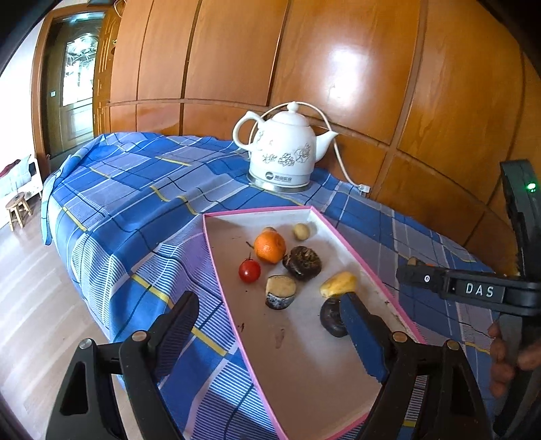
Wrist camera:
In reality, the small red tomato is 0.025 meters wide.
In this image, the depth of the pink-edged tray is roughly 0.156 meters.
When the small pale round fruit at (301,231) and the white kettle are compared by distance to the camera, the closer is the small pale round fruit.
